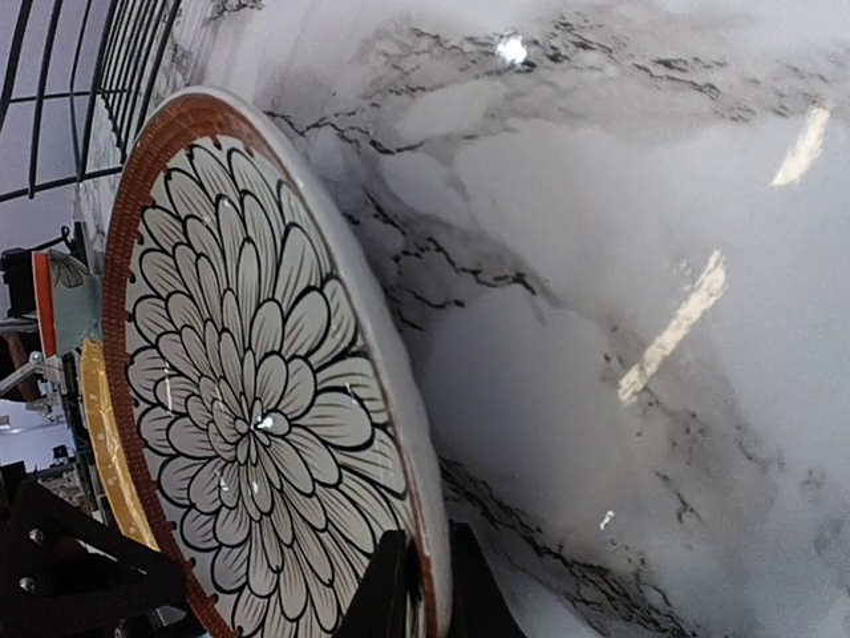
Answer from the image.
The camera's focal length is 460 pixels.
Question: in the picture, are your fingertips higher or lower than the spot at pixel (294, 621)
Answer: Higher

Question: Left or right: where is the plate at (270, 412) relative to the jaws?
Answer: Left

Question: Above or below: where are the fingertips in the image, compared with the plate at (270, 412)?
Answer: Below

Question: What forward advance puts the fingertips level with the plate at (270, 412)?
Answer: 2.0 inches

